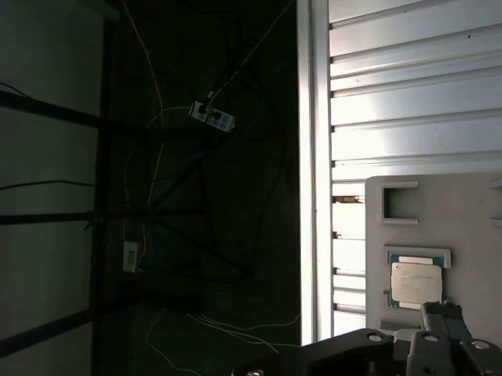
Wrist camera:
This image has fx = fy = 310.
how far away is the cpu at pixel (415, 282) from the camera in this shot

0.291 m.

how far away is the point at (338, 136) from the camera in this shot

0.329 m.

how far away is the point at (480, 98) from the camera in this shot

0.282 m.

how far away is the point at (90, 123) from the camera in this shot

1.442 m.

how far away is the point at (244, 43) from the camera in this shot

1.275 m.

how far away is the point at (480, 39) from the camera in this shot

0.282 m.

